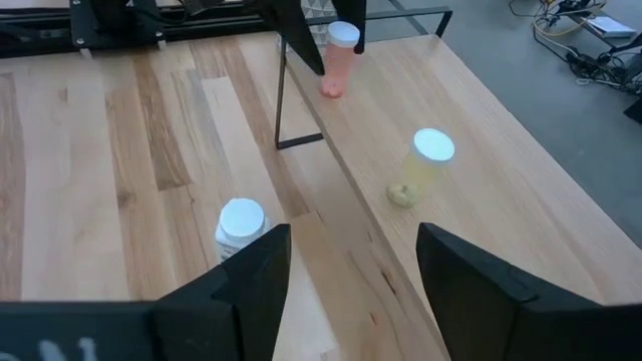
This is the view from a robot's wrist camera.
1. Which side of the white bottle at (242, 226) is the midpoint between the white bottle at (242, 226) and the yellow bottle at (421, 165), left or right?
right
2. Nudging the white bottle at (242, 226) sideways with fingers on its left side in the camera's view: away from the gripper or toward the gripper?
toward the gripper
